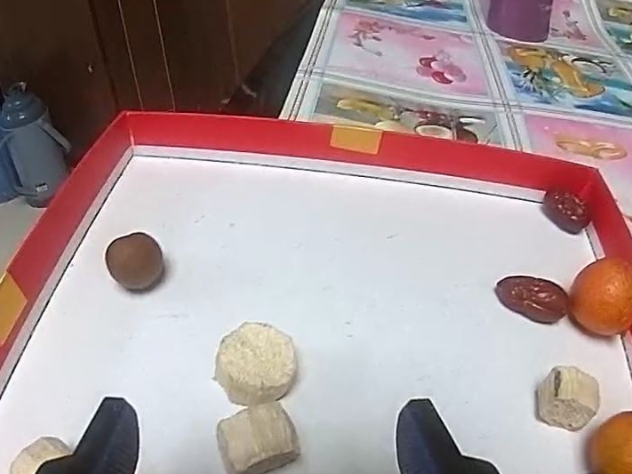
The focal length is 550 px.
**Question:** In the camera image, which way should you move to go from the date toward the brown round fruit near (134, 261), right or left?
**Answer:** left

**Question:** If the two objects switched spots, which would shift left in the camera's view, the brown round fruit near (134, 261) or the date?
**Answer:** the date

